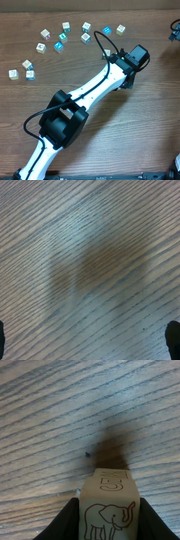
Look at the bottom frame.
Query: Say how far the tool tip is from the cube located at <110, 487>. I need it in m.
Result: about 0.013 m
